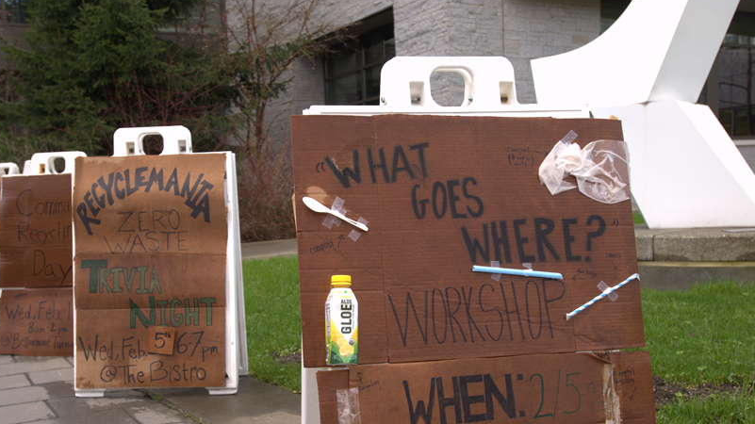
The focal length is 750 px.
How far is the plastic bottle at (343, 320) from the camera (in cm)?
230.5
